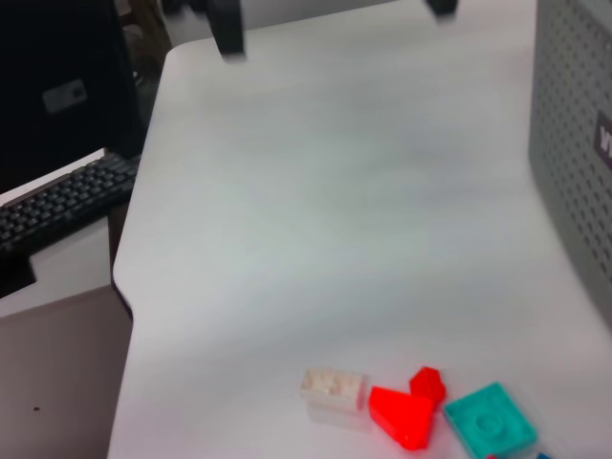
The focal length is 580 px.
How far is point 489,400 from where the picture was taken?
28.3cm

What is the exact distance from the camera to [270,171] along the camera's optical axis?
0.470m

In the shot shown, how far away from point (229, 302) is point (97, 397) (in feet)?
1.779

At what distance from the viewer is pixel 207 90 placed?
0.597 meters

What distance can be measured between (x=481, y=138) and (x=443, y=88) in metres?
0.085

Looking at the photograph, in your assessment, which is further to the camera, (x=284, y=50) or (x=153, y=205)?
(x=284, y=50)

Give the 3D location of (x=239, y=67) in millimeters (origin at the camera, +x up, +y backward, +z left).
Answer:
(177, -624, 78)

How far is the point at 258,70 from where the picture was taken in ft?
2.002

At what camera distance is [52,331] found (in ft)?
2.384

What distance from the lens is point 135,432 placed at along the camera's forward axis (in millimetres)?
311

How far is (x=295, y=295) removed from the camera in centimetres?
36.4

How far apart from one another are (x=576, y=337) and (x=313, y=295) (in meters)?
0.149

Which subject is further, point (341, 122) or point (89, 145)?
point (89, 145)

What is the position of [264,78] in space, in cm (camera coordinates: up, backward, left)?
(15.7, -59.2, 4.8)

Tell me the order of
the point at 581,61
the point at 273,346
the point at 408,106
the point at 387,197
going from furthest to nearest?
the point at 408,106, the point at 387,197, the point at 273,346, the point at 581,61

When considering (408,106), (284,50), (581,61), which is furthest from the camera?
(284,50)

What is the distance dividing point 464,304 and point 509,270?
0.126ft

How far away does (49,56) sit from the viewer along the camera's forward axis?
2.159 feet

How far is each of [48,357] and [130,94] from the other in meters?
0.355

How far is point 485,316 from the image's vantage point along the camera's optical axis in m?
0.326

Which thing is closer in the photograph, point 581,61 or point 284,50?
point 581,61

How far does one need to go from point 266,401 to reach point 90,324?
49.4 cm

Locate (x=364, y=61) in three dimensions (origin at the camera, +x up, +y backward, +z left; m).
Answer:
(0.171, -0.583, -0.053)
